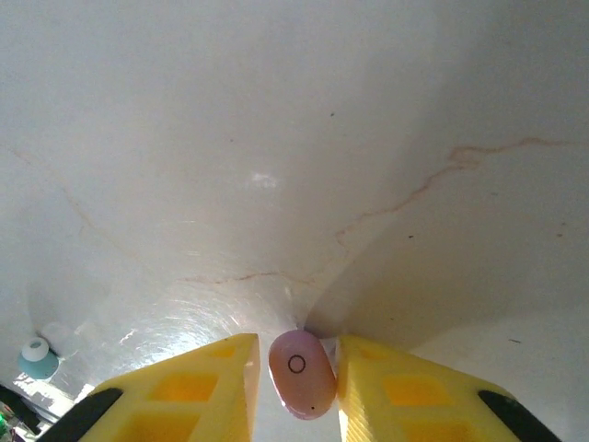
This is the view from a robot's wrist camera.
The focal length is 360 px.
**With a depth crop keeping only points closer than some threshold, which of the pink earbud at (299, 375) or the teal earbud at (37, 358) could be kept while the other is removed?**
the pink earbud

**From which side should air be blown at the teal earbud at (37, 358) to move it toward the photo's middle, left or right?**
left

**Would pushing the teal earbud at (37, 358) toward the pink earbud at (299, 375) send it rightward in this image?**
yes

**By the rule that equal-sized things look smaller with distance, which of two equal-sized objects at these positions would seem smallest, the pink earbud at (299, 375) or the teal earbud at (37, 358)?**
the teal earbud

